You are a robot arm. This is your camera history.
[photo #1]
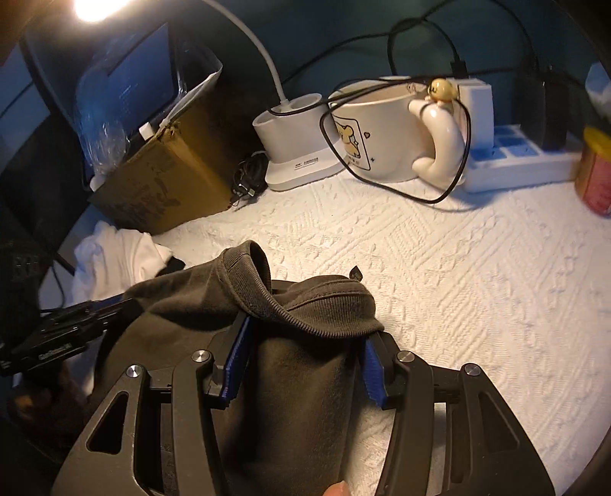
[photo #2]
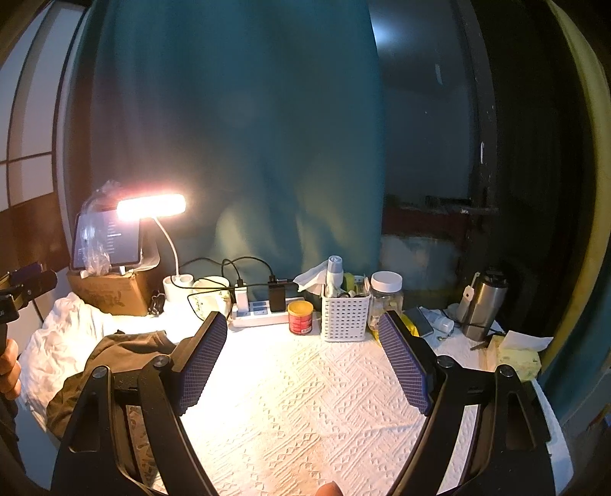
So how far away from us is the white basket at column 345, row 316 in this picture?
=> approximately 0.465 m
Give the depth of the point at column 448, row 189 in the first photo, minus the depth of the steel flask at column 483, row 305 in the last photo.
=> -0.246 m
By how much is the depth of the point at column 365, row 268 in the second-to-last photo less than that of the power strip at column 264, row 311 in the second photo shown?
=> 0.399 m
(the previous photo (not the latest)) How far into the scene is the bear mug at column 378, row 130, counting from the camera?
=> approximately 0.159 m
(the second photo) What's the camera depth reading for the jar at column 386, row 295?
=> approximately 0.442 m
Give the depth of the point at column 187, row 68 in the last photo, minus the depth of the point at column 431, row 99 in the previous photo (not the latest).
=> 0.229 m
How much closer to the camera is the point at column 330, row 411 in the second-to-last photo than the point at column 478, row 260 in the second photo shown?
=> 0.417 m
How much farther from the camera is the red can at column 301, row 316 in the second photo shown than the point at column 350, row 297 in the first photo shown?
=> 0.399 m
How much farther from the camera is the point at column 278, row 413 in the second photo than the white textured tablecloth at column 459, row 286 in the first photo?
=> 0.209 m
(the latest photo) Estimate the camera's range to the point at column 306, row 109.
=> approximately 0.347 m
